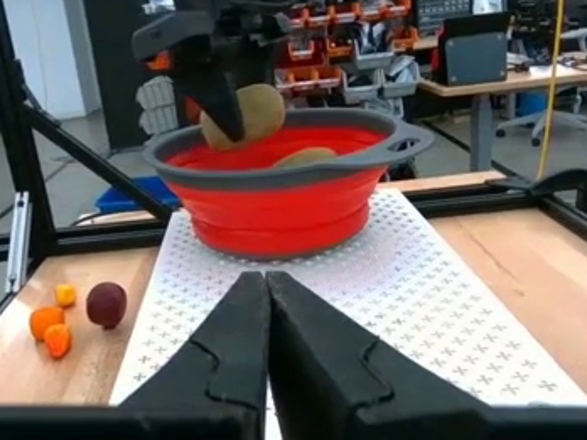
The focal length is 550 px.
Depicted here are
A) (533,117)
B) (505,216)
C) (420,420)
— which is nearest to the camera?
(420,420)

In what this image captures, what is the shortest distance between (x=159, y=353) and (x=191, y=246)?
0.141 metres

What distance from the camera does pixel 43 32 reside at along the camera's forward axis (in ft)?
17.680

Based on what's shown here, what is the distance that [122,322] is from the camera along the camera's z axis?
59.8 cm

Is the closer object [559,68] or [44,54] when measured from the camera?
[559,68]

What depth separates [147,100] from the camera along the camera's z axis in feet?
9.819

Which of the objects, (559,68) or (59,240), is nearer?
(59,240)

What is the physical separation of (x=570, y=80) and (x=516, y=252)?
6.633 feet

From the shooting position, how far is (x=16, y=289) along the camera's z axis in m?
0.702

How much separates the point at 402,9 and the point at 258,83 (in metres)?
2.174

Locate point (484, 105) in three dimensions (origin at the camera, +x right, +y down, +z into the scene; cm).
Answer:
(92.0, -56.5, 281.4)

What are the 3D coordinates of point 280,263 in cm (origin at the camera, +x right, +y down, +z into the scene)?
(-1.1, 3.1, 39.2)

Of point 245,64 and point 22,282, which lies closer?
point 245,64

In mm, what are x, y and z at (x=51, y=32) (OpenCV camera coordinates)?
(-2567, -1993, 5406)

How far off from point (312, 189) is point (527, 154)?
4.284 m

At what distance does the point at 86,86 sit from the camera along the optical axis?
5.690 metres

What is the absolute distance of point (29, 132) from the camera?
2.431 feet

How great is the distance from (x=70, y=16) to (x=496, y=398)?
6.147 m

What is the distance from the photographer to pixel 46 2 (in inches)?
208.98

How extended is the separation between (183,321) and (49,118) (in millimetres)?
540

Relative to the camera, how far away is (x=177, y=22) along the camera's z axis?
1.182 feet

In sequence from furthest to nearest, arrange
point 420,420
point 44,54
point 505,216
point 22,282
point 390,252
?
point 44,54, point 505,216, point 22,282, point 390,252, point 420,420

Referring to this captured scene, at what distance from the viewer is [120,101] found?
5.225 metres
